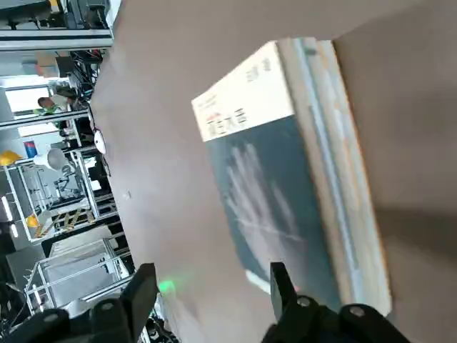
Give me the in-plane correction for aiming the gripper at the book near column 275, row 123.
1: left 0.042 m / down 0.085 m
2: right 0.042 m / down 0.085 m
3: right 0.042 m / up 0.085 m
4: left 0.042 m / up 0.085 m
3
The book near column 275, row 123 — how far ahead of the fingertips along the approach axis?
1: 0.115 m
2: 0.056 m
2
